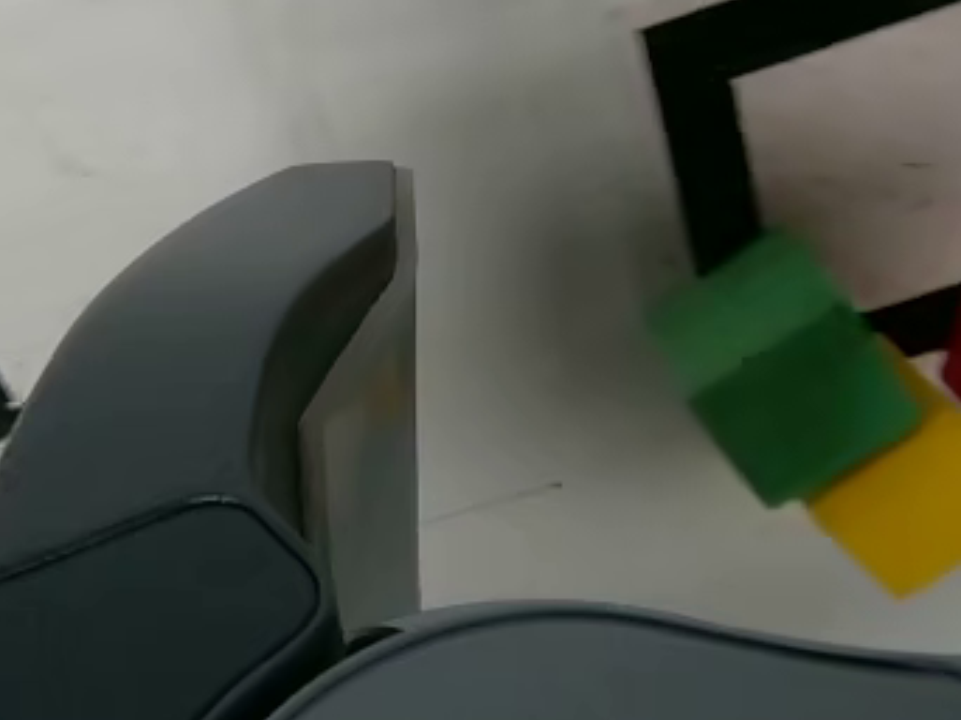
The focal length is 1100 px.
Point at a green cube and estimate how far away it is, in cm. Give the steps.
Pixel: (790, 383)
Edges: (718, 270), (847, 471)
Apparent span = √((847 − 718)² + (471 − 270)²) = 239 px
True span ≈ 5.5 cm
Distance from the camera = focal length × true span / apparent span = 1100 × 5.5 / 239 = 25.3 cm
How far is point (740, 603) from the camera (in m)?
0.319
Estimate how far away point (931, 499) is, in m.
0.249
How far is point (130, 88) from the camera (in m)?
0.243
